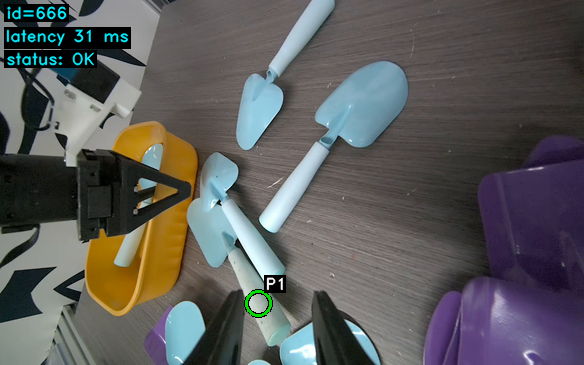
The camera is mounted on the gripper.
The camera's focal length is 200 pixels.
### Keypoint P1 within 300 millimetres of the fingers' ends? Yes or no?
Yes

